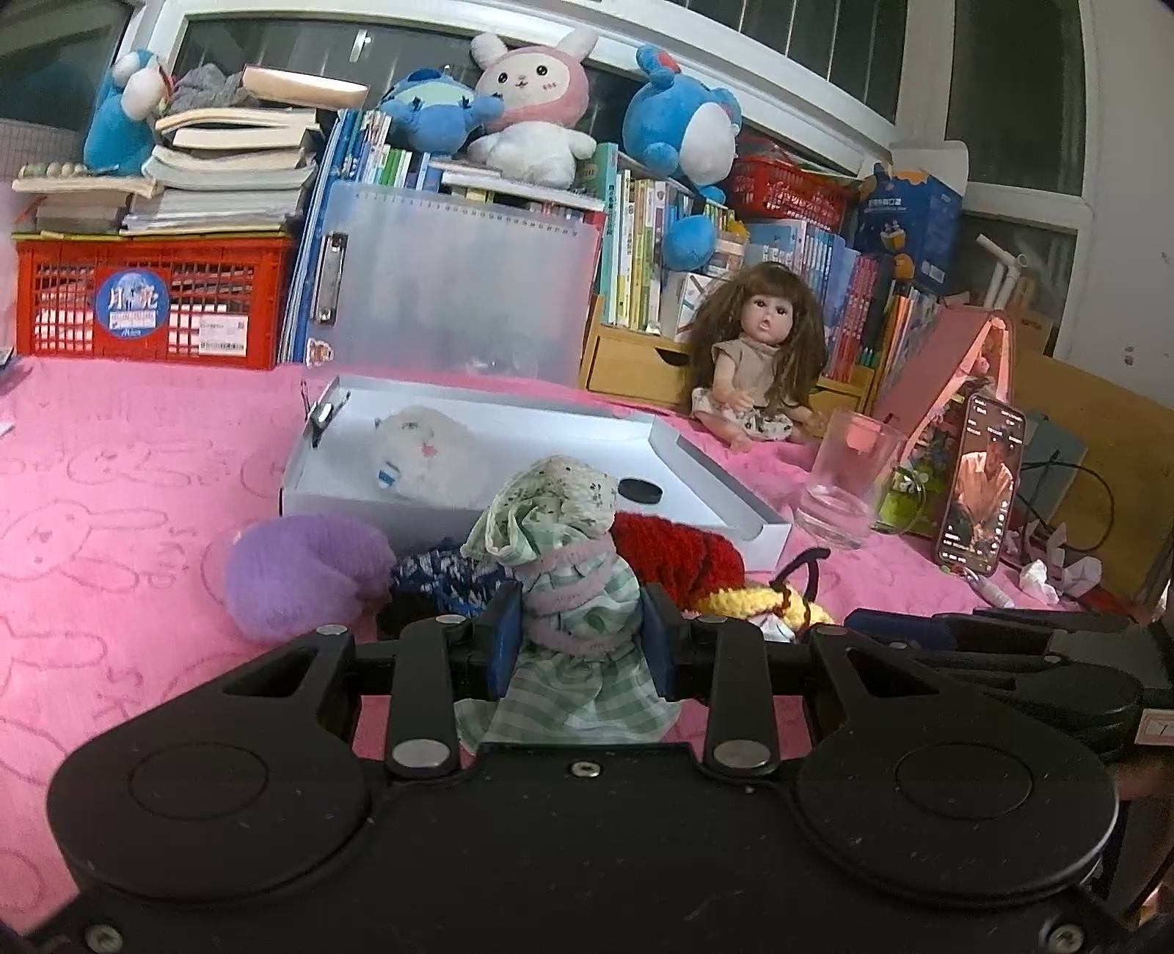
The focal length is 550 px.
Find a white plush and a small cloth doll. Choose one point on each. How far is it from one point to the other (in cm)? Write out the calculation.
White plush: pixel (425, 459), depth ~ 31.2 cm
Small cloth doll: pixel (756, 346), depth ~ 65.8 cm
Difference across the image ~ 34.1 cm
Depth difference = 65.8 - 31.2 = 34.6 cm
Straight-line distance = sqrt(difference across the image**2 + depth difference**2) = sqrt(34.1**2 + 34.6**2) = 48.6 cm
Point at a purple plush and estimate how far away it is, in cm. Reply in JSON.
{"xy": [295, 574], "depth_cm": 18.4}
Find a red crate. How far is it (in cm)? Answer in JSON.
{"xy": [226, 279], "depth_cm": 47.2}
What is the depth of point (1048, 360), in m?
0.644
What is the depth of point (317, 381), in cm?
52.0
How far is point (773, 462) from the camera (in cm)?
59.2
